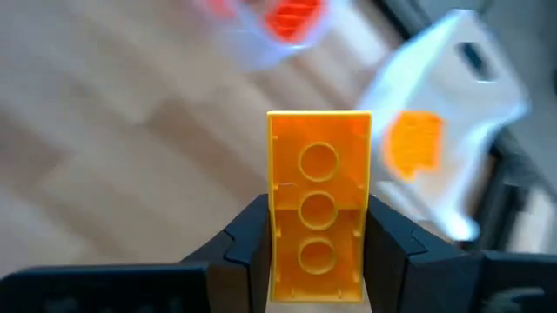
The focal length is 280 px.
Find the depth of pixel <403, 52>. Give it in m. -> 0.321 m.
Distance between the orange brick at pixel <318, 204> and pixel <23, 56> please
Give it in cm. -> 22.9 cm.
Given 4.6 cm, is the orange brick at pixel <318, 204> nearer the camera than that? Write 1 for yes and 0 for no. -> 0
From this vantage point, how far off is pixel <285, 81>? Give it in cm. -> 27.3 cm.
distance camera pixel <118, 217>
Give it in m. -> 0.206 m.
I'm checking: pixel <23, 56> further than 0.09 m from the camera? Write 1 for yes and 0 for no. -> 1
